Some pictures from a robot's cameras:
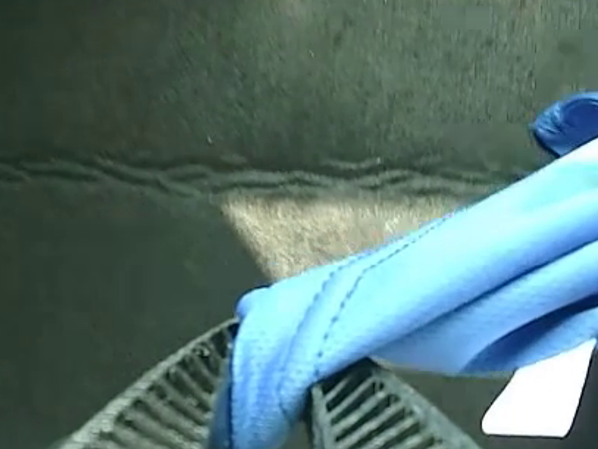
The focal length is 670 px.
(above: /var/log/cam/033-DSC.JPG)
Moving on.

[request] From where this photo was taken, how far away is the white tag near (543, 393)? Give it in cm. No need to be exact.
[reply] 25 cm
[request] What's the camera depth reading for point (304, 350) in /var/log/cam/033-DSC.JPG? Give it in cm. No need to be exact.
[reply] 11 cm
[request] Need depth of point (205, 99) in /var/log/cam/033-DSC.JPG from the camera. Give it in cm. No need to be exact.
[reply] 29 cm
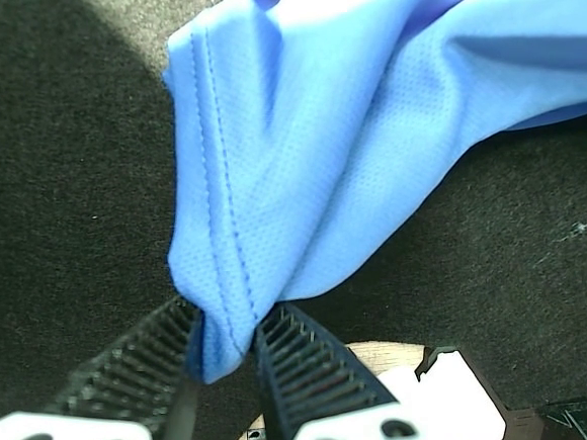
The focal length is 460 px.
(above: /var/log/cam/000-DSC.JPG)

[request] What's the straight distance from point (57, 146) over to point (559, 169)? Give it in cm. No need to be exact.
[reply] 22 cm
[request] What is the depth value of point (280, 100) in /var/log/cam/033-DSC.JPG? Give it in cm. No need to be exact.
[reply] 28 cm
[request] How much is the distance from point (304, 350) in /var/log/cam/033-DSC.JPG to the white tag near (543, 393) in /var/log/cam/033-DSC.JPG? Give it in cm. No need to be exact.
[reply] 17 cm
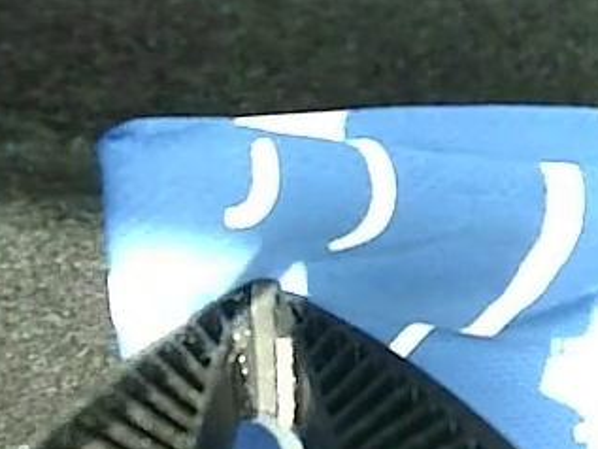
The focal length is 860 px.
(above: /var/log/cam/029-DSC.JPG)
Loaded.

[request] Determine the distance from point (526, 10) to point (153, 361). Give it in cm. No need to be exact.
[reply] 6 cm
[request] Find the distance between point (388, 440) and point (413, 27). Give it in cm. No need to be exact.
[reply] 5 cm
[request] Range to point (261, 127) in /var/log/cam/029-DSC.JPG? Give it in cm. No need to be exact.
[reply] 11 cm
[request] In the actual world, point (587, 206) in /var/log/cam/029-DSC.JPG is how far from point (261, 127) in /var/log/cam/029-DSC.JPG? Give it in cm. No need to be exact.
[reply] 4 cm
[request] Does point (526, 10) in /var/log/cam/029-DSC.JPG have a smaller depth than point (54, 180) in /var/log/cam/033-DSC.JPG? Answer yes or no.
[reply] Yes
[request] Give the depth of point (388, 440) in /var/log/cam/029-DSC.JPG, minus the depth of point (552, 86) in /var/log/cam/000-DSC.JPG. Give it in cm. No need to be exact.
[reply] -7 cm
